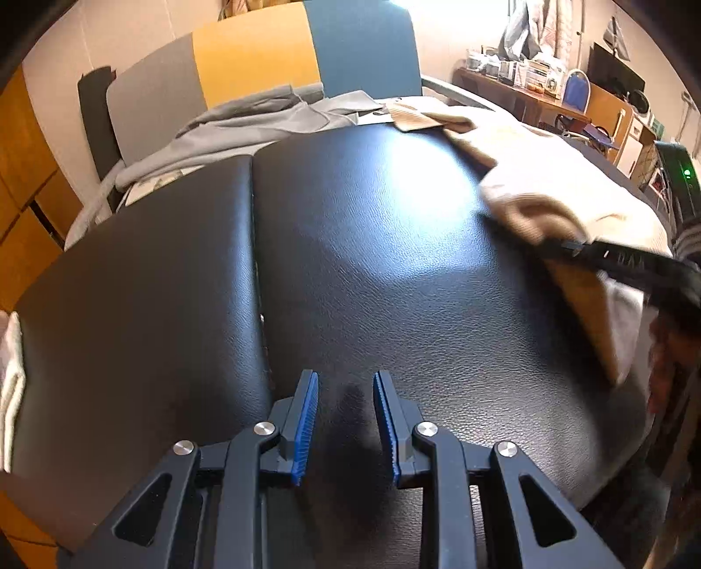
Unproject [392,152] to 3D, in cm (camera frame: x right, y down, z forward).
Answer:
(6.1, -19.6, 30.4)

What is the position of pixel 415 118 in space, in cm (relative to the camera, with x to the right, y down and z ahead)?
(10.9, -28.7, 33.4)

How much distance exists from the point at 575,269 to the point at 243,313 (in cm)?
26.3

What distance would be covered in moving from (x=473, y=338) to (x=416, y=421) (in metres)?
0.10

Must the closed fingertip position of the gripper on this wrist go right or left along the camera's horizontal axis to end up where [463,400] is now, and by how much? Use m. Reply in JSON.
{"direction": "right", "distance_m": 0.071}

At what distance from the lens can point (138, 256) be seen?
0.25 meters

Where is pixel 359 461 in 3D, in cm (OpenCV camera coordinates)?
(0.8, 8.6, 13.0)

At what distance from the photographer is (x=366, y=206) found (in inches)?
9.72

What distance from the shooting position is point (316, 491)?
122mm

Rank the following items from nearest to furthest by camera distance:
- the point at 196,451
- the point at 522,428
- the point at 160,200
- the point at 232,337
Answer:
the point at 196,451, the point at 522,428, the point at 232,337, the point at 160,200

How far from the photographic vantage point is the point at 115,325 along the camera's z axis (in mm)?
197

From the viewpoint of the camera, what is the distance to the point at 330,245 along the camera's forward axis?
22.1cm

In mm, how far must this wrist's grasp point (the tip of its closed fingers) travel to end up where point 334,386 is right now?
31

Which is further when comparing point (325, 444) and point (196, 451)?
point (325, 444)

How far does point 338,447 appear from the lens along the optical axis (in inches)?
5.35

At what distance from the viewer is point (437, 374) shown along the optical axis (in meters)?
0.15

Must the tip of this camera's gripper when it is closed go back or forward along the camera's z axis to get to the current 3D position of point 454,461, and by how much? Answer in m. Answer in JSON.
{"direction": "back", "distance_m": 0.067}

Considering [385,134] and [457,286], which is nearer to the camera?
[457,286]

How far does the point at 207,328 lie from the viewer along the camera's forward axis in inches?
7.26

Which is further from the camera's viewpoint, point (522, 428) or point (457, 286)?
point (457, 286)

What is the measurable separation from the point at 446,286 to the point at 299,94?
2.585 feet

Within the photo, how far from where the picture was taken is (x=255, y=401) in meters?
0.15

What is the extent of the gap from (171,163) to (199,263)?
22.52 inches

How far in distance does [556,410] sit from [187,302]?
29.2 cm

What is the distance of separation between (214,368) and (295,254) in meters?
0.11

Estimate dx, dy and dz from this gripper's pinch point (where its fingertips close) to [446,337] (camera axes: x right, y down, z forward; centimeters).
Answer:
(6.7, -1.3, 3.7)

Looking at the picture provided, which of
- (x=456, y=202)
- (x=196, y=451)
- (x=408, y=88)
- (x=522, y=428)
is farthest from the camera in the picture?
(x=408, y=88)
